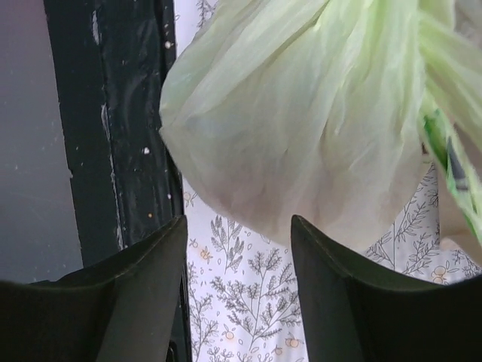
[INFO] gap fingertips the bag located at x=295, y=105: 93 millimeters
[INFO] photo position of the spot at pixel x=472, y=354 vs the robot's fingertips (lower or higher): lower
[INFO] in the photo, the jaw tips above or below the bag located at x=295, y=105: below
